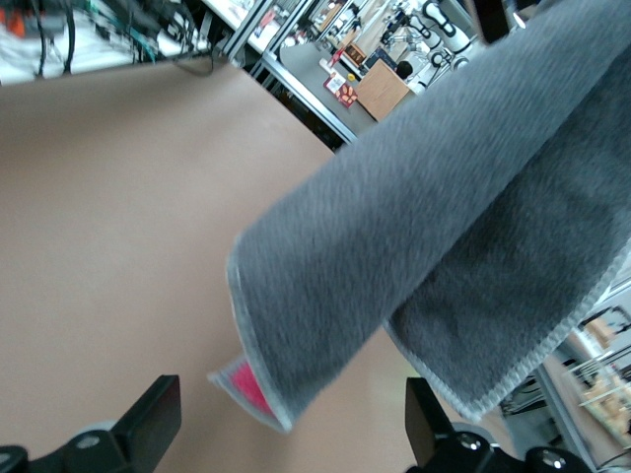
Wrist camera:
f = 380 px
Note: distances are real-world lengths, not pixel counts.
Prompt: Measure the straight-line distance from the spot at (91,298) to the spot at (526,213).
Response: about 43.0 cm

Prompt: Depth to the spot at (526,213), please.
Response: about 16.7 cm

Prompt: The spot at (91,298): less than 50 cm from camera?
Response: yes

